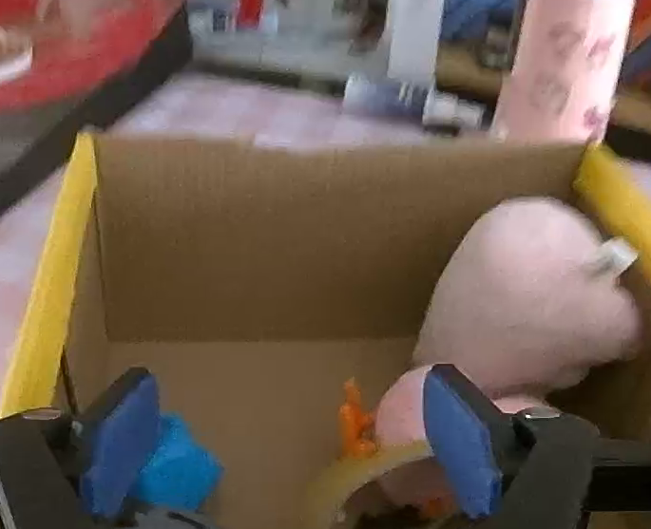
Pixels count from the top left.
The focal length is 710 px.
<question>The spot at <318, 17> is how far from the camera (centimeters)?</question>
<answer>73.1 centimeters</answer>
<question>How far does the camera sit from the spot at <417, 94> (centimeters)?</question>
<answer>57.6 centimeters</answer>
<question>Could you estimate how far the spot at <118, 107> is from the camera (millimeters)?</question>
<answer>541 millimeters</answer>
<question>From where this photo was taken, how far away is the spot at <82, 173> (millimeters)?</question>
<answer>264 millimeters</answer>
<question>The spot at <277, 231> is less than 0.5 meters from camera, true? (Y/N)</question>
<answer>Y</answer>
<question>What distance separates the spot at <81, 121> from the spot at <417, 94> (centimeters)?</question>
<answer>27.2 centimeters</answer>
